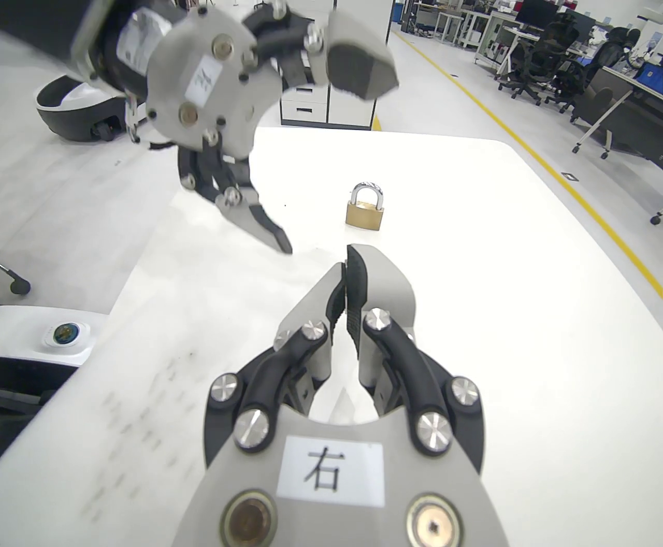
Query: Say the depth of point 137,47.
1) 12.6cm
2) 8.1cm
Result: 1
Query: Roughly how much farther back than point 116,479 is point 474,63?
1) 889.4cm
2) 404.8cm
3) 1954.3cm
4) 184.2cm
Result: 2
Query: What depth does the camera see the padlock @ 365,214 at?
1) 30.4cm
2) 5.2cm
3) 16.9cm
4) 9.4cm
Result: 1
Query: How far apart are point 474,63 and the padlock @ 365,214 in real space, point to point?
1) 1189.5cm
2) 582.6cm
Result: 2
Query: Point 163,244 — depth?
1) 60.9cm
2) 130.8cm
3) 28.4cm
Result: 3
